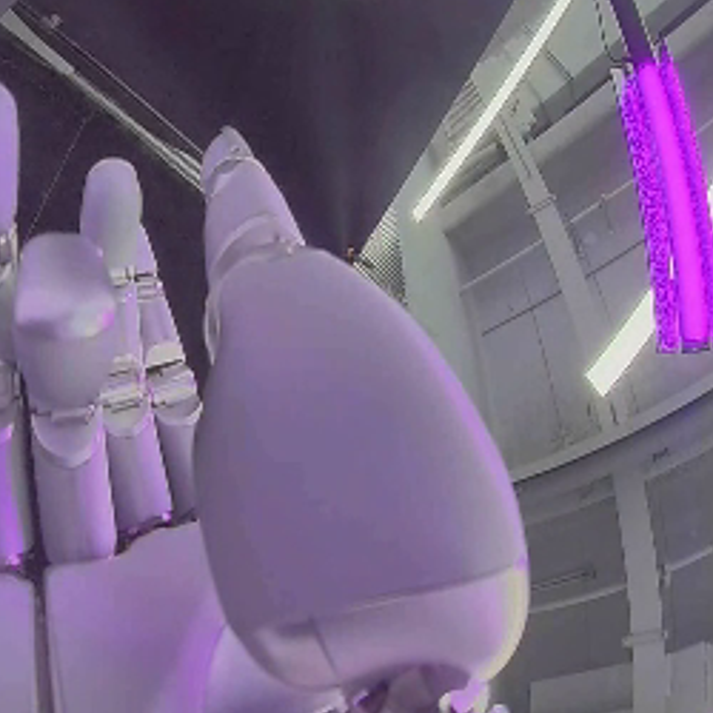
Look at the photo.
Prompt: Is point (586, 306) farther from the camera than point (557, 146)?
Response: no

Prompt: I'm wondering how far point (29, 189) is from point (557, 146). Use cm.
Response: My estimate is 338 cm.

Prompt: Has point (574, 152) got more than 200 cm of space between it and the camera?
Response: yes

Prompt: If I'm looking through this camera, how far away is point (286, 109)? Use cm.
Response: 109 cm or so.

